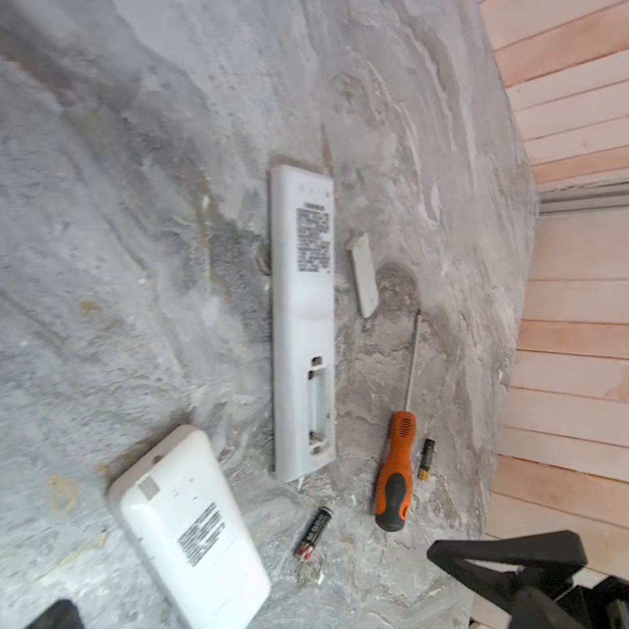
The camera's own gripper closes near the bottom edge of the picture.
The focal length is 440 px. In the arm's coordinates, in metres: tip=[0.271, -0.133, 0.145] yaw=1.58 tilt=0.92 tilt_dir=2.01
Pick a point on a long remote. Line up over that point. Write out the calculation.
Long remote: at (302, 319)
Spot straight below the gripper: (37, 476)
Offset right in the image: about 0.146 m
Offset up in the image: about 0.058 m
Image right, in the arm's axes = (cos(yaw), sin(yaw)) = (cos(1.58), sin(1.58)) = (-0.009, 1.000)
Image up, in the arm's axes = (-sin(yaw), cos(yaw)) = (-1.000, -0.009)
Move = offset right * image right + offset up * image up = 0.146 * (-0.009, 1.000) + 0.058 * (-1.000, -0.009) = (-0.059, 0.145) m
New position = tip + move = (0.271, -0.133) + (-0.059, 0.145) = (0.212, 0.012) m
Distance to move = sqrt((-0.059)^2 + 0.145^2) = 0.157 m
Lined up before moving (within 0.02 m)? 0.157 >= 0.02, so no
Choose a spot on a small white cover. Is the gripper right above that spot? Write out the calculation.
Small white cover: at (365, 275)
Spot straight below the gripper: (37, 476)
Offset right in the image: about 0.237 m
Offset up in the image: about 0.089 m
Image right, in the arm's axes = (cos(yaw), sin(yaw)) = (cos(1.58), sin(1.58)) = (-0.009, 1.000)
Image up, in the arm's axes = (-sin(yaw), cos(yaw)) = (-1.000, -0.009)
Move = offset right * image right + offset up * image up = 0.237 * (-0.009, 1.000) + 0.089 * (-1.000, -0.009) = (-0.091, 0.236) m
New position = tip + move = (0.271, -0.133) + (-0.091, 0.236) = (0.180, 0.103) m
Distance to move = sqrt((-0.091)^2 + 0.236^2) = 0.253 m
Lined up (within 0.02 m)? 0.253 >= 0.02, so no
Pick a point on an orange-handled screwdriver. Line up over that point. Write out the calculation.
Orange-handled screwdriver: at (394, 470)
Spot straight below the gripper: (37, 476)
Offset right in the image: about 0.288 m
Offset up in the image: about -0.072 m
Image right, in the arm's axes = (cos(yaw), sin(yaw)) = (cos(1.58), sin(1.58)) = (-0.009, 1.000)
Image up, in the arm's axes = (-sin(yaw), cos(yaw)) = (-1.000, -0.009)
Move = offset right * image right + offset up * image up = 0.288 * (-0.009, 1.000) + (-0.072) * (-1.000, -0.009) = (0.069, 0.289) m
New position = tip + move = (0.271, -0.133) + (0.069, 0.289) = (0.340, 0.156) m
Distance to move = sqrt(0.069^2 + 0.289^2) = 0.297 m
Lined up before moving (within 0.02 m)? 0.297 >= 0.02, so no
